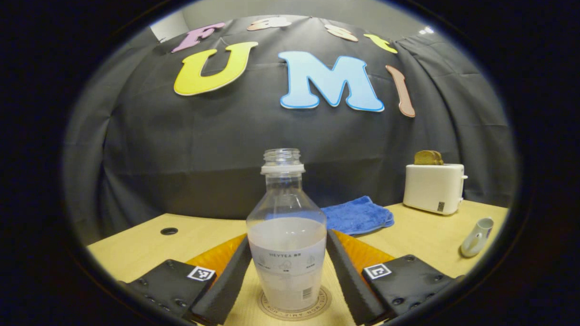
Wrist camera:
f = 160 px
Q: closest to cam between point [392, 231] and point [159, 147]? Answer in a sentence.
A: Out of point [392, 231] and point [159, 147], closest to the camera is point [392, 231].
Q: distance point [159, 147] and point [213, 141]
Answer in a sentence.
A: The estimated distance from point [213, 141] to point [159, 147] is 23.6 centimetres.
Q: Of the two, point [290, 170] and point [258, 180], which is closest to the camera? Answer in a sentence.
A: Of point [290, 170] and point [258, 180], the lower depth value goes to point [290, 170].
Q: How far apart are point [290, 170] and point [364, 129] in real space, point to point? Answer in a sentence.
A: Measured in 3D, the distance from point [290, 170] to point [364, 129] is 43.3 centimetres.
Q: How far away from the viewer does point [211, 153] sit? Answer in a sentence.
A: In camera coordinates, point [211, 153] has a depth of 41.2 centimetres.
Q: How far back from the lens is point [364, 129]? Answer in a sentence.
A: The z-distance from the camera to point [364, 129] is 44.7 centimetres.
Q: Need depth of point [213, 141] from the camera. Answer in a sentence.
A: Point [213, 141] has a depth from the camera of 41.2 centimetres.
